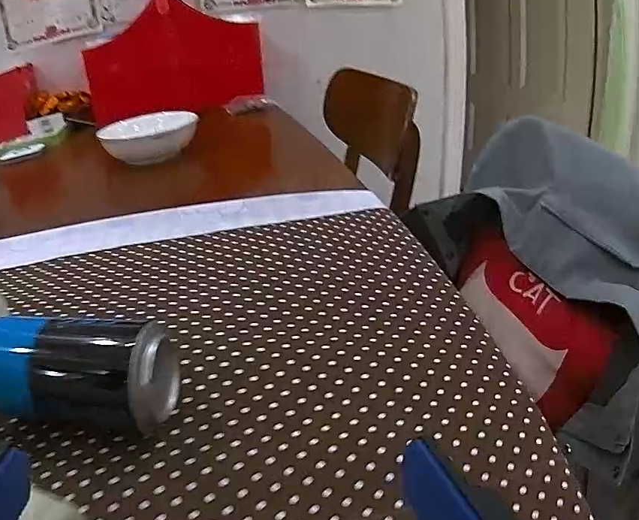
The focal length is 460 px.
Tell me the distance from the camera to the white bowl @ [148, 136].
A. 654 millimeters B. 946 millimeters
A
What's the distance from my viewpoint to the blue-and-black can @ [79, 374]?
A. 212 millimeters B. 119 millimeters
A
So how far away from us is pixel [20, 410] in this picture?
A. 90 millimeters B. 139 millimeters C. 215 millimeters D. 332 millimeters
C
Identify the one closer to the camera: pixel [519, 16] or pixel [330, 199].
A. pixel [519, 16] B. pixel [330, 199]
B
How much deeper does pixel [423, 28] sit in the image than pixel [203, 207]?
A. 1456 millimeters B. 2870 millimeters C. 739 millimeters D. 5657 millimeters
C
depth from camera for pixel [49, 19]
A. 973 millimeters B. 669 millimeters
A
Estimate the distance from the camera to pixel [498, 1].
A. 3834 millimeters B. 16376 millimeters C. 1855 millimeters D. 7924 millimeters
C
